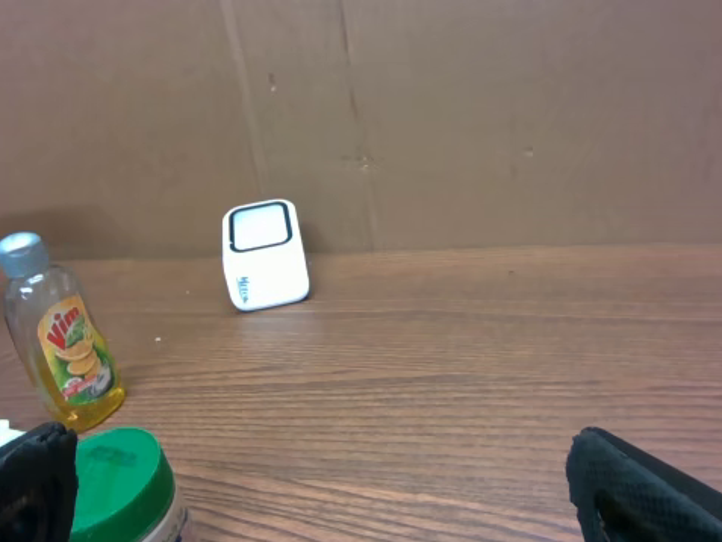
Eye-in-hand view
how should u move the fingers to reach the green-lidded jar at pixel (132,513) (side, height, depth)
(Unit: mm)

left by 94 millimetres, down by 125 millimetres and forward by 86 millimetres

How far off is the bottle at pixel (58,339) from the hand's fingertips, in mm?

around 355 millimetres

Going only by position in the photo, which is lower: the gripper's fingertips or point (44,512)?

point (44,512)

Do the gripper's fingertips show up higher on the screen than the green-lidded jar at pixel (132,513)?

yes

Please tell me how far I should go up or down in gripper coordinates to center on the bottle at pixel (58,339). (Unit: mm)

down by 135 millimetres

